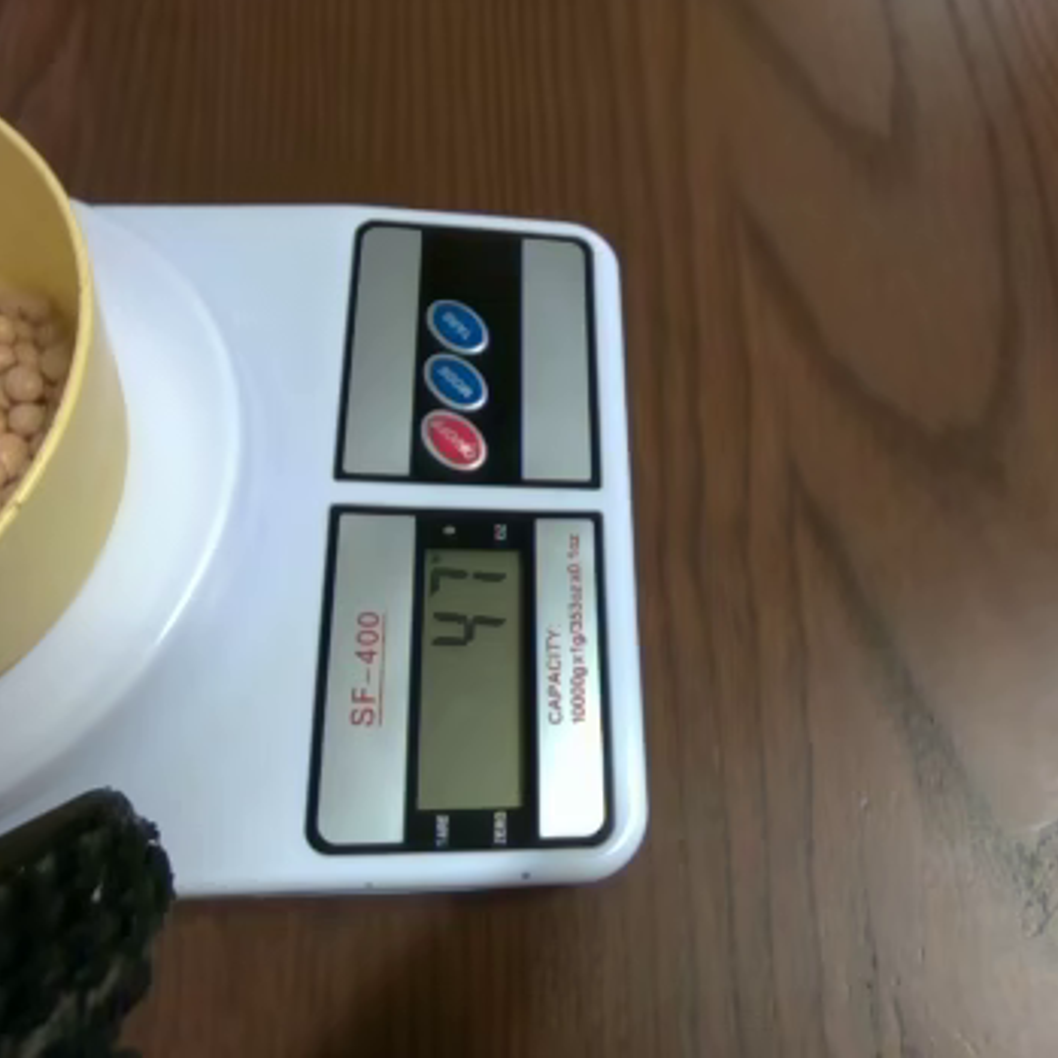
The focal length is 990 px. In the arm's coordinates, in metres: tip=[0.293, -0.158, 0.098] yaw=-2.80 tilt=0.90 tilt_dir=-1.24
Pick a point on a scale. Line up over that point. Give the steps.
Scale: pixel (234, 350)
Going straight down, the gripper lands at: (617, 922)
Offset right in the picture ≈ -0.085 m
Offset up in the picture ≈ 0.113 m
Picture right, in the arm's axes = (cos(yaw), sin(yaw)) = (cos(-2.80), sin(-2.80)) = (-0.942, -0.335)
Picture up, in the arm's axes = (-sin(yaw), cos(yaw)) = (0.335, -0.942)
Move = offset right × picture right + offset up × picture up = -0.085 × (-0.942, -0.335) + 0.113 × (0.335, -0.942) = (0.118, -0.078) m
Target = tip + move = (0.293, -0.158) + (0.118, -0.078) = (0.411, -0.236) m
Distance to move = √(0.118² + (-0.078)²) = 0.141 m
Already lined up (within 0.02 m)? 0.141 ≥ 0.02, so no
